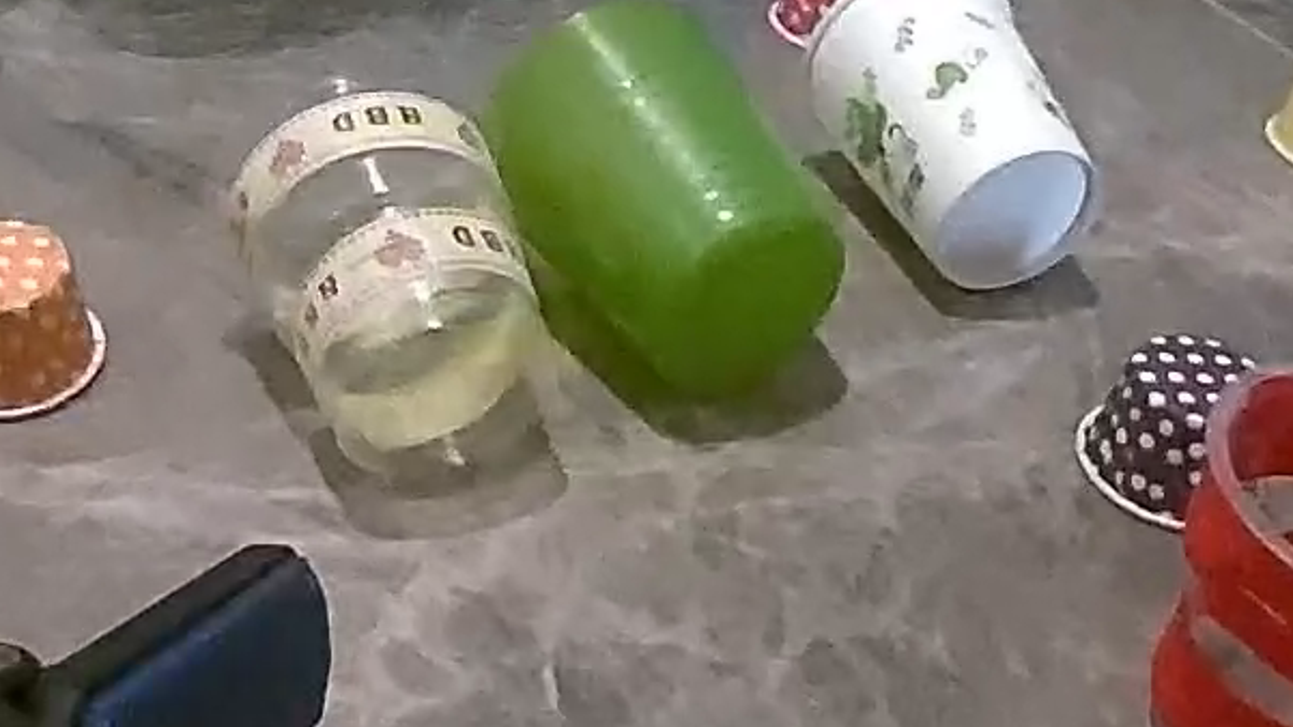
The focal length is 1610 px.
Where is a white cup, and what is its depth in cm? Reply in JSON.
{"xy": [930, 91], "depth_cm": 43.1}
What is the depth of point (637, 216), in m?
0.362
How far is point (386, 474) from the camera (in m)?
0.338
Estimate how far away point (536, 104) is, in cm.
38.0
